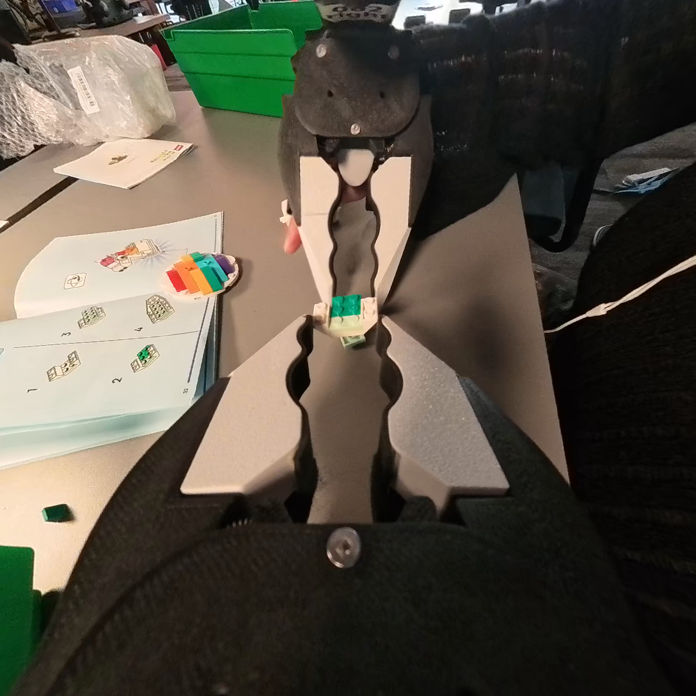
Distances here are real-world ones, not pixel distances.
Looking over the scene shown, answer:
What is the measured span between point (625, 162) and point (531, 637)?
2.680 metres

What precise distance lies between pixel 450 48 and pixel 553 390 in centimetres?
26.2

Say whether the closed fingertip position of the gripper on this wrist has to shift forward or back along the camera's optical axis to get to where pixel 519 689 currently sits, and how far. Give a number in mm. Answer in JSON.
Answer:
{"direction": "back", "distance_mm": 115}

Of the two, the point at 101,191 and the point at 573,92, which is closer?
the point at 573,92

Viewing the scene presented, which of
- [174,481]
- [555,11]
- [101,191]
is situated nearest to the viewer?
[174,481]

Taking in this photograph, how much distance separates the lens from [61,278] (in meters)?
0.259

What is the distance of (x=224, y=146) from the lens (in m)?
0.439

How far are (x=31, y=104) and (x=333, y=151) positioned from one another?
23.55 inches

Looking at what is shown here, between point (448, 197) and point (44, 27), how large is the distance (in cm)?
474.9

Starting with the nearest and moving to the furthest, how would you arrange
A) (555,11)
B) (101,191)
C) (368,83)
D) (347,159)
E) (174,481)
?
(174,481), (368,83), (347,159), (555,11), (101,191)

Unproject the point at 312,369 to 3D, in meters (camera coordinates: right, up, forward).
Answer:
(-0.024, -0.015, 0.200)

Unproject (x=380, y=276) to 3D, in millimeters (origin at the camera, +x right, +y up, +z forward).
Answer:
(22, 49, 200)

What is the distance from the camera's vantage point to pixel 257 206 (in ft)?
1.081

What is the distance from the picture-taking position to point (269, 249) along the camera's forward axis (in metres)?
0.282

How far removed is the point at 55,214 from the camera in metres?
0.363

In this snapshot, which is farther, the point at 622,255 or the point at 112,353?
the point at 112,353

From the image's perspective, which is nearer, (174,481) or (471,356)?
(174,481)

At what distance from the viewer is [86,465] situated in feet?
0.575

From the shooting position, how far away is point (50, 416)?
0.168 m

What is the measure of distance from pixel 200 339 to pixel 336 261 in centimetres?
13.1

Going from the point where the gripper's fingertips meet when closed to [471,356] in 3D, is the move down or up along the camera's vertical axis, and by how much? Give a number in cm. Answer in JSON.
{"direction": "down", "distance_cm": 2.1}

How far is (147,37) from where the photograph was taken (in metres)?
3.248

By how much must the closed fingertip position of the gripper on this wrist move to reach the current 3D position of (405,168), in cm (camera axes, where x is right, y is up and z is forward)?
(3.5, 9.7, 3.0)

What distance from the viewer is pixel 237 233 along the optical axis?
302 millimetres

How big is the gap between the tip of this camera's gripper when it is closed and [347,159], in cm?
11.9

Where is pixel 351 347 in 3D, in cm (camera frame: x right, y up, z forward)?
(0.3, 0.1, 20.7)

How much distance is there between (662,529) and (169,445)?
17.7 cm
